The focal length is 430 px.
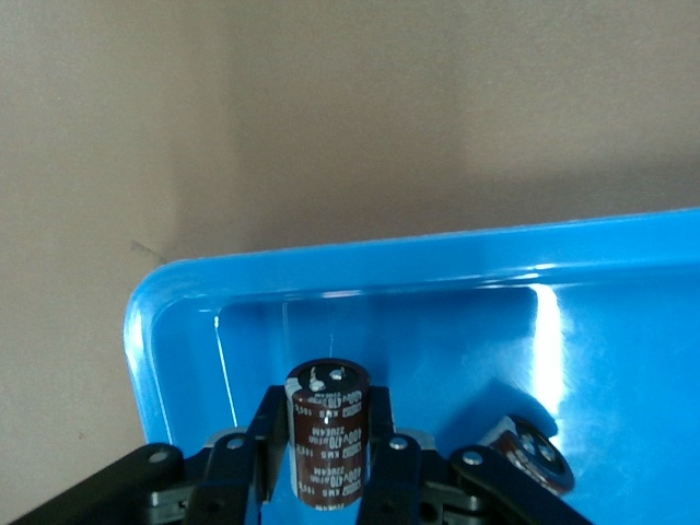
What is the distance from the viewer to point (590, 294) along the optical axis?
0.145 meters

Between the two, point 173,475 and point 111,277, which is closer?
point 173,475

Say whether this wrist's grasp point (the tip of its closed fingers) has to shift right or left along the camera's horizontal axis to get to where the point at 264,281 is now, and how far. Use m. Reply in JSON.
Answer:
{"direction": "left", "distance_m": 0.020}

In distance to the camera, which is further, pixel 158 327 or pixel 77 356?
pixel 77 356

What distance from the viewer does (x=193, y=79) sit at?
0.564 ft

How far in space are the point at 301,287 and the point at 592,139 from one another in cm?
10.8

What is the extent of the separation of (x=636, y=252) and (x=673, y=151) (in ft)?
0.153

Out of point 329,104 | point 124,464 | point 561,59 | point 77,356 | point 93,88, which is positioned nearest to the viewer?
point 124,464

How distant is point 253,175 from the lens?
0.569 feet

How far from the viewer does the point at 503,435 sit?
0.148 meters

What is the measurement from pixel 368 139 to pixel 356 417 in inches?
3.94

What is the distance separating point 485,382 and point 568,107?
0.334 feet

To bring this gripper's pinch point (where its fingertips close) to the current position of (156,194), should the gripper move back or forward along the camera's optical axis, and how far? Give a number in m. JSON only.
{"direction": "forward", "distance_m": 0.023}

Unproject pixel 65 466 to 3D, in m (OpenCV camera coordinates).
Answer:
(-0.166, 0.115, 0.242)

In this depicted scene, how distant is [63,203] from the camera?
202mm

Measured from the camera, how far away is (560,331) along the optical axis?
0.151 meters

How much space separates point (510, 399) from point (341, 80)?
0.136 metres

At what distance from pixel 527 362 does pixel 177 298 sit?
0.131m

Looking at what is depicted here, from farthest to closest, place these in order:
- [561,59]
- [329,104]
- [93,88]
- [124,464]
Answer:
[93,88] > [329,104] > [561,59] > [124,464]

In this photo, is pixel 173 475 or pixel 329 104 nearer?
pixel 173 475

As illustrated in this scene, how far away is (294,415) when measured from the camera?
14.5cm

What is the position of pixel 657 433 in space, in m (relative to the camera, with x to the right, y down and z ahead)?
(0.108, 0.059, 0.150)

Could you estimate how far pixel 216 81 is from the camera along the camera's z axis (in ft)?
0.555

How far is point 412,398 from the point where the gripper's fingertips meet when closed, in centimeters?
3.6

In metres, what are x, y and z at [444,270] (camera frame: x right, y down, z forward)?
(0.027, 0.001, 0.127)

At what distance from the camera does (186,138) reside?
178 mm

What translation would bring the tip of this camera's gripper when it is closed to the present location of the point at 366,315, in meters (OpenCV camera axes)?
(0.016, -0.043, 0.005)
